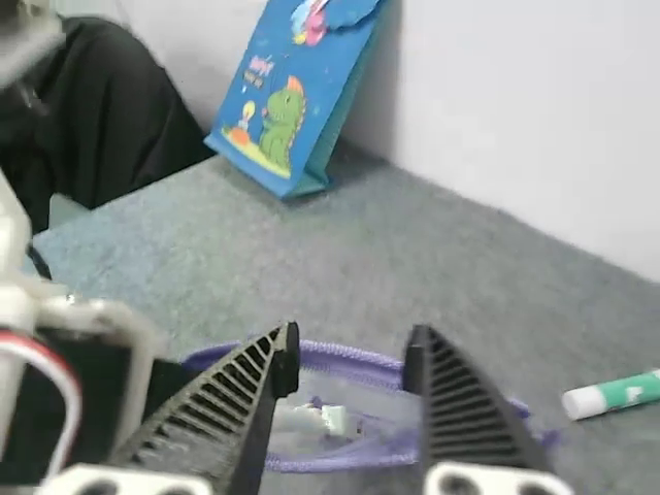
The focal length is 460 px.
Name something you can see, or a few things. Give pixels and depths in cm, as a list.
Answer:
- blue gift bag (299,94): 55.7 cm

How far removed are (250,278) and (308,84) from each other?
249 mm

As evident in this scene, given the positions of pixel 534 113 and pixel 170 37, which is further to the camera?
pixel 170 37

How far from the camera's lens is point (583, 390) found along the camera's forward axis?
329 mm

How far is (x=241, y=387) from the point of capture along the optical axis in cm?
10.1

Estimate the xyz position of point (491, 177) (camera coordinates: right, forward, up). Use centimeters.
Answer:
(16.9, 51.8, 7.9)

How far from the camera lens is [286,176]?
0.554 meters

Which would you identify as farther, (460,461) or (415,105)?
(415,105)

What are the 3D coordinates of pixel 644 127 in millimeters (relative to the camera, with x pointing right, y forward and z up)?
(260, 397, 103)

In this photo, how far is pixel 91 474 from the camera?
0.070 m

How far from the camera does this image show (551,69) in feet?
1.406

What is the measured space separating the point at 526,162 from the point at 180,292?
374mm

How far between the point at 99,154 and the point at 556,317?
729mm

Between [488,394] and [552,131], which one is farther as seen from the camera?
[552,131]

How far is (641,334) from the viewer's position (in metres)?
0.364

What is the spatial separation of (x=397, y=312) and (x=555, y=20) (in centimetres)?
28.9

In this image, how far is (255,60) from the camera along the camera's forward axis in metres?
0.606

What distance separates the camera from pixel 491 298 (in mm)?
405
